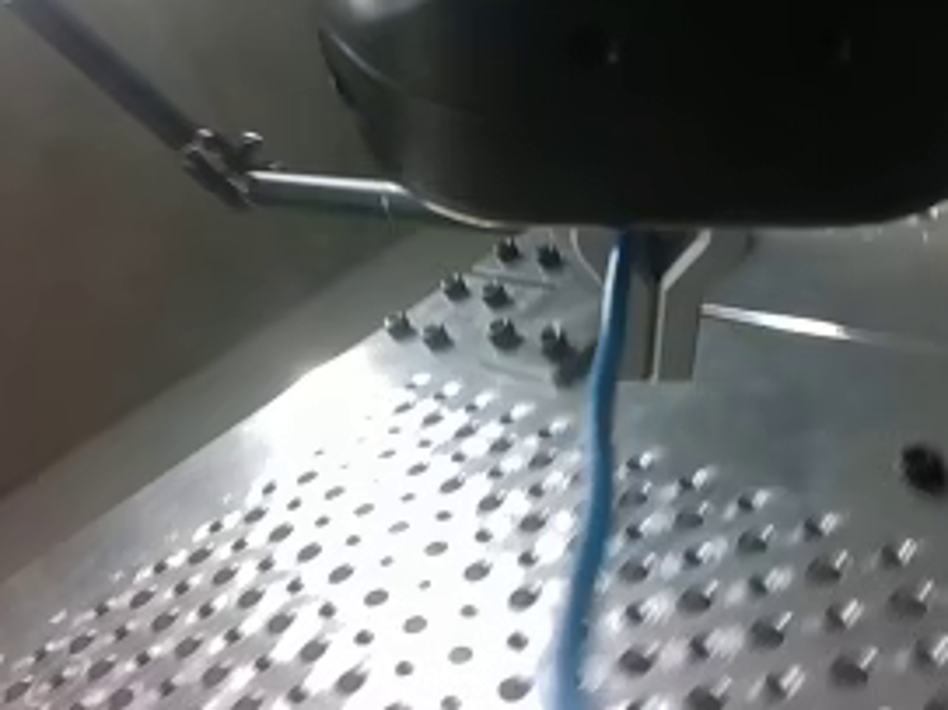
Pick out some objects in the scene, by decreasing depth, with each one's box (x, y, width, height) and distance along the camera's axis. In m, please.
1. black bolt: [486, 318, 35, 32], 0.364 m
2. black bolt: [539, 322, 31, 38], 0.342 m
3. black bolt: [553, 350, 42, 38], 0.338 m
4. black bolt: [899, 444, 49, 49], 0.234 m

